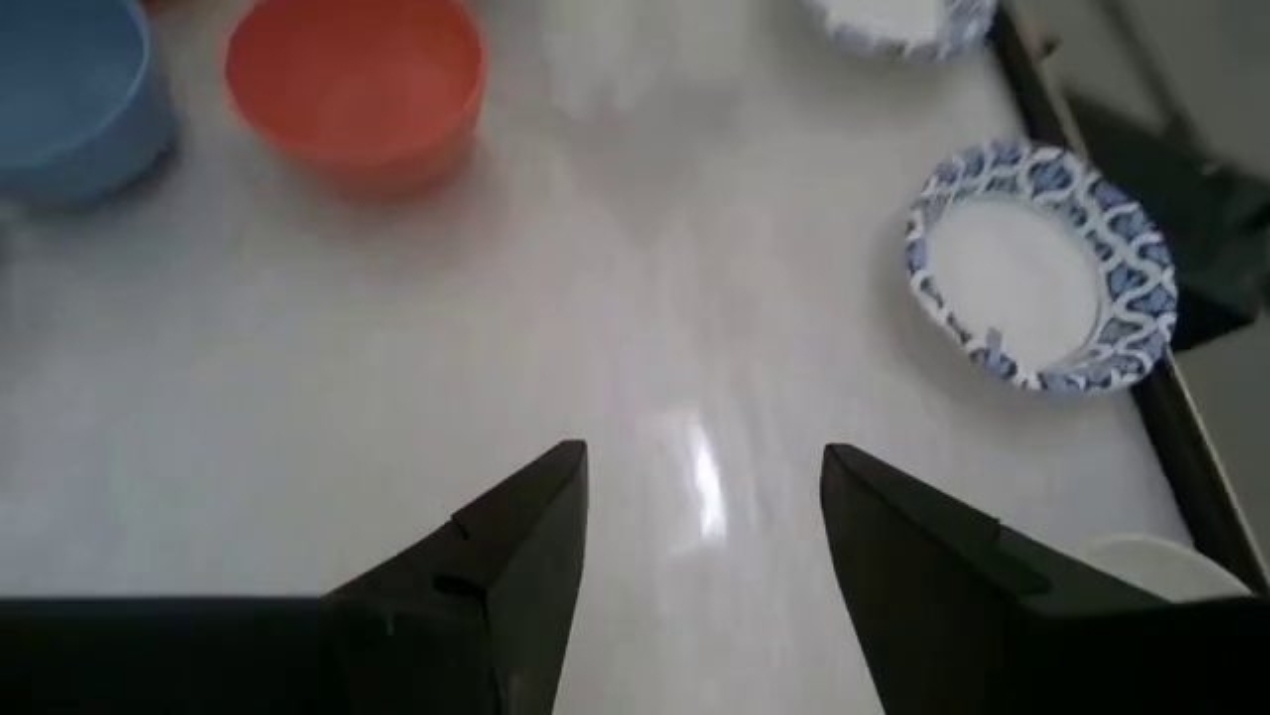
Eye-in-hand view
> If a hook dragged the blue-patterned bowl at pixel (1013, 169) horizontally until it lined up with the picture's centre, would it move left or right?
left
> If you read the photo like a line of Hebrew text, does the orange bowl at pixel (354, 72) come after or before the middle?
after
